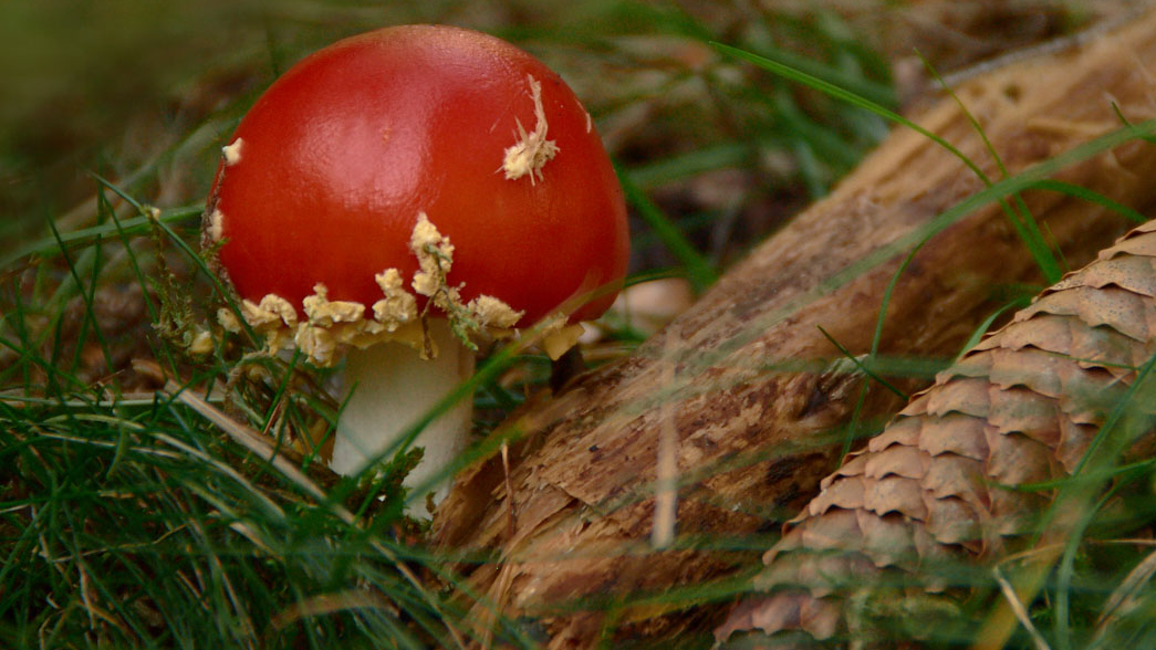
How far is the white mushroom stem at pixel (405, 408) from where the picture was taken? (Unit: inches) Reply in plain English.

Looks like 7.9 inches.

Please estimate how far the fly agaric mushroom at pixel (414, 224) lies from the dry bark piece at pixel (831, 292). (Unit: inches) Reply in plain English.

Somewhere around 2.5 inches.

distance camera the fly agaric mushroom at pixel (414, 224)
(Unit: inches) Reply in plain English.

Its depth is about 6.9 inches.

How far back from the lens is the dry bark piece at pixel (831, 292)? (Unit: inches) Reply in plain English.

The depth is 8.1 inches.

Let me know whether the surface at (373, 216) is farther from the camera than 16 inches.

Nope.

Is the surface at (407, 284) less than 10 inches from the camera?

Yep.

What's the z-distance of the surface at (743, 386) from the camera? (Unit: inches) Reply in plain English.

I'd say 7.5 inches.

